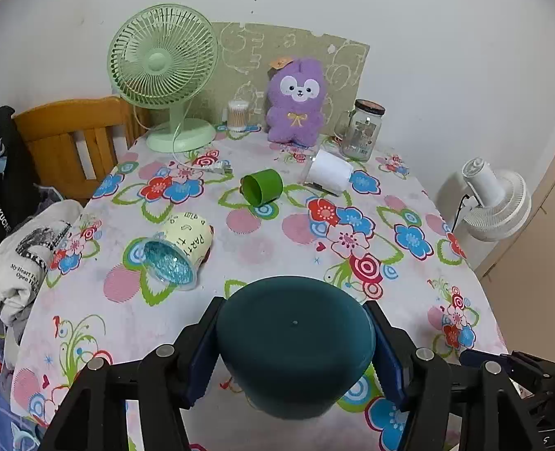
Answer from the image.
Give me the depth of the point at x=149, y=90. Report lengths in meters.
0.375 meters
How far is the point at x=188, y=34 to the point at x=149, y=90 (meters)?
0.124 meters
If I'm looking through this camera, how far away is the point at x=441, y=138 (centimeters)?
66.3 centimeters
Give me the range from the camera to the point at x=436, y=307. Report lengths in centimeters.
29.3 centimeters
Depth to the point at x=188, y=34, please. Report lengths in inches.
12.7 inches
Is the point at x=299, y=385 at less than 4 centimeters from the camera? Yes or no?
no
